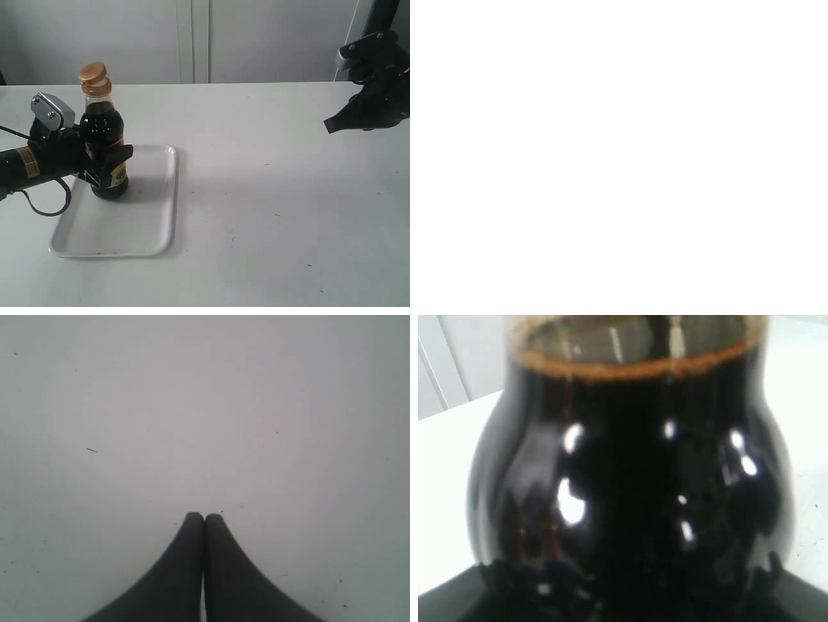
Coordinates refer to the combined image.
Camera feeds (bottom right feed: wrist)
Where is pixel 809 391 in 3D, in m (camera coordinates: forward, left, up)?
(0.424, -0.250, 0.085)

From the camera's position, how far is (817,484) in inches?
11.43

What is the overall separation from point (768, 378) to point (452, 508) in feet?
1.411

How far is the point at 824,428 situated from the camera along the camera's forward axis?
1.171ft

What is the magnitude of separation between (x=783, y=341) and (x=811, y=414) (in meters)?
0.237

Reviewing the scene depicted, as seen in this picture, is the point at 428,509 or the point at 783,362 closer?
the point at 428,509

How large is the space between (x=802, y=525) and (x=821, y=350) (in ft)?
1.300

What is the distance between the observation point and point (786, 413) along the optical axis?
1.256 feet

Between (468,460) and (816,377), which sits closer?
(468,460)

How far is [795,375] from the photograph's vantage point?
460 millimetres

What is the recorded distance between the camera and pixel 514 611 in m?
0.062

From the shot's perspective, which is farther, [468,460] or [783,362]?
[783,362]

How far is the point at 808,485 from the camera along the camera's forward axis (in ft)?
0.952

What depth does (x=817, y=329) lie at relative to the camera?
598mm

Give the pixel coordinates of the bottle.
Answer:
[629, 481]

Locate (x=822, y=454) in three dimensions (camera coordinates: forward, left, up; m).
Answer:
(0.323, -0.203, 0.000)

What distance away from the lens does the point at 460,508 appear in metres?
0.295

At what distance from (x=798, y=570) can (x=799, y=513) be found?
5.7 centimetres
